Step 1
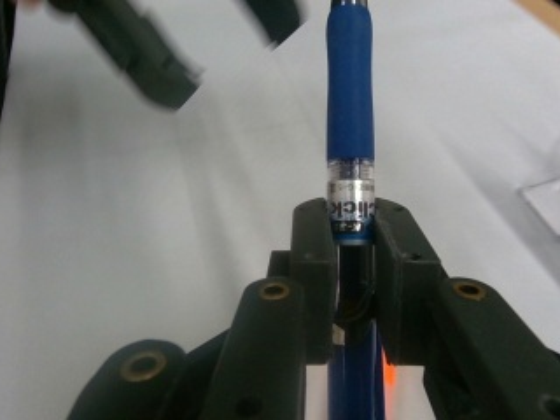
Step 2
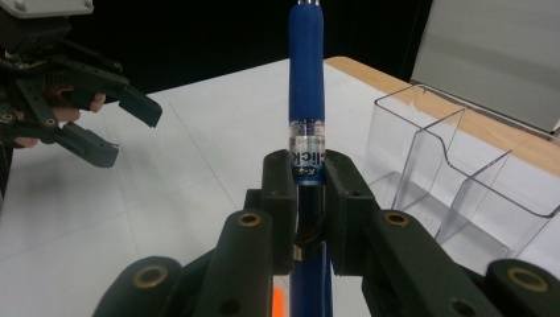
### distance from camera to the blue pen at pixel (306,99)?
9.1 centimetres

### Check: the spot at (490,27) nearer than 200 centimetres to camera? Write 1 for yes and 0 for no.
1

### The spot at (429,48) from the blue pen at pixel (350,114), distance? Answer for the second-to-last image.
31.0 centimetres

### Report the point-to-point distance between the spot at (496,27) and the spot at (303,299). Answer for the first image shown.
42.8 centimetres

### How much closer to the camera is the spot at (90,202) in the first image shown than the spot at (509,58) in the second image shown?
112.6 centimetres

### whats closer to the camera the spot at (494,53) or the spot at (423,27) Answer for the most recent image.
the spot at (494,53)

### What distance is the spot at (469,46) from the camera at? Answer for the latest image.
147.8 centimetres

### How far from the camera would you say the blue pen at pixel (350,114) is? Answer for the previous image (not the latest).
8.7 centimetres

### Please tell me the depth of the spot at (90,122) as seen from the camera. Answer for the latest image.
40.8 centimetres

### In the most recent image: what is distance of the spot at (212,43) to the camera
112.4 centimetres

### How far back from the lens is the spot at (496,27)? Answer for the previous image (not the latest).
37.2 centimetres

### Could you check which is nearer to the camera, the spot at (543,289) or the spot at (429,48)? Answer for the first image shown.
the spot at (543,289)

